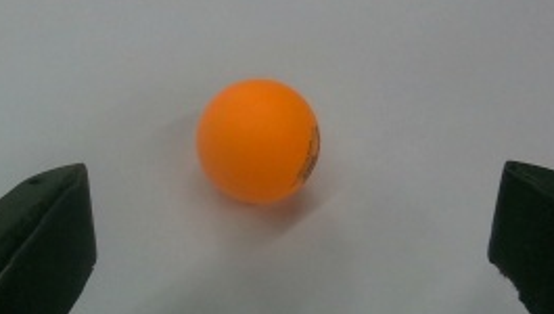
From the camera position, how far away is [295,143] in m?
0.135

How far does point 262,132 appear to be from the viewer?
0.432 ft

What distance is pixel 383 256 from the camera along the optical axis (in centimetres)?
15.2

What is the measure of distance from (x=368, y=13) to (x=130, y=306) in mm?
186

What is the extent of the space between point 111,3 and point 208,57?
58 mm

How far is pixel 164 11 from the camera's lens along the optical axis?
0.215m

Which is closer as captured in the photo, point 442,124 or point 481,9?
point 442,124

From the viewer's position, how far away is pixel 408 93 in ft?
0.676

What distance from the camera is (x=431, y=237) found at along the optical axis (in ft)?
0.526

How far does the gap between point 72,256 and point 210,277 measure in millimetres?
62

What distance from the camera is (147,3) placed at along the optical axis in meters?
0.217

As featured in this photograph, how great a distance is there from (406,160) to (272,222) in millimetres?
62

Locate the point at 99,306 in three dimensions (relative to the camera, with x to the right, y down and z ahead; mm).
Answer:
(-51, 43, 126)

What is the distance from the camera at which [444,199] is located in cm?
17.1

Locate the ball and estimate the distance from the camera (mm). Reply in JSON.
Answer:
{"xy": [258, 143], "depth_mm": 132}

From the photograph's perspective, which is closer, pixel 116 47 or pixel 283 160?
pixel 283 160

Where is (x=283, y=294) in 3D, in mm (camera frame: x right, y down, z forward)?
(2, 42, 138)

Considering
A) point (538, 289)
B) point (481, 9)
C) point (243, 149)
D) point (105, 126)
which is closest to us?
point (538, 289)
